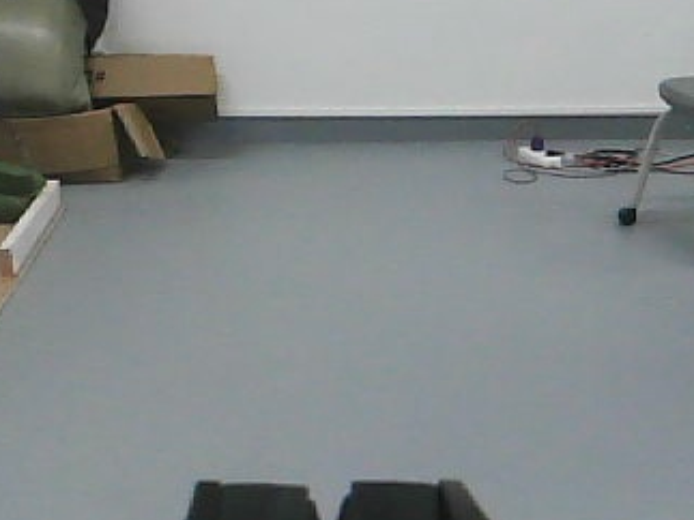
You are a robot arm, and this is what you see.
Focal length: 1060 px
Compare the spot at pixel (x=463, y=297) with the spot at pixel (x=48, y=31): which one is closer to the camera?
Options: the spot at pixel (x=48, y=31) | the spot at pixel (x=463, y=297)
the spot at pixel (x=463, y=297)
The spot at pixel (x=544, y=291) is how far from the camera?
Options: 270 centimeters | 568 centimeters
270 centimeters
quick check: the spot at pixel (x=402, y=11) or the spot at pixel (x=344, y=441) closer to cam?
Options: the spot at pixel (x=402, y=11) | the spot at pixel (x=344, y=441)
the spot at pixel (x=344, y=441)
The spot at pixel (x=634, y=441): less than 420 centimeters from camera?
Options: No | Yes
Yes
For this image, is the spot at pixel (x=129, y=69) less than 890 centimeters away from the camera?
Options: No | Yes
Yes
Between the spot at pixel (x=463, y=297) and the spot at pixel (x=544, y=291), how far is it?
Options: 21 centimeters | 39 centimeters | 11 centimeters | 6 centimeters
21 centimeters
